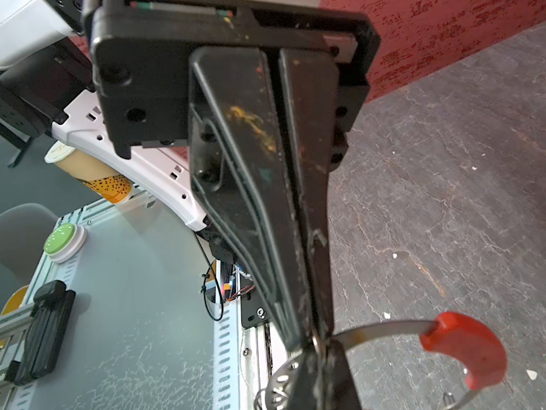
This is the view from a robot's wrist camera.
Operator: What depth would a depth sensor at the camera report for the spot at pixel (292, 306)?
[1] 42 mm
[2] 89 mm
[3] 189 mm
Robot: [2]
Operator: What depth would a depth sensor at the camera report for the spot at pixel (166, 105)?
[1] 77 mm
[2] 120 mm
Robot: [2]
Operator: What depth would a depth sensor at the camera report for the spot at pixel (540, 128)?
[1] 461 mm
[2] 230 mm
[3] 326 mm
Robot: [1]
